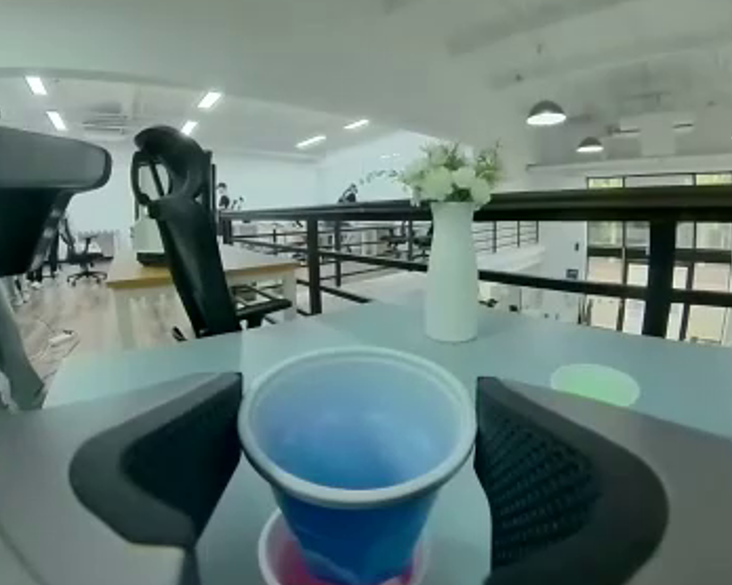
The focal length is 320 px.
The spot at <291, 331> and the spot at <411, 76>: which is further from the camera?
The spot at <411, 76> is further.
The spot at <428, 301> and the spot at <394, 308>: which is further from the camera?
The spot at <394, 308> is further.
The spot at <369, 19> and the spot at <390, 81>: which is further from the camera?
The spot at <390, 81> is further.
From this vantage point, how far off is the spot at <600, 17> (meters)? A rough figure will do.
It's roughly 2.6 m from the lens.
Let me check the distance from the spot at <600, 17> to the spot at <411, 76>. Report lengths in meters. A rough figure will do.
Best guess: 2.9 m.
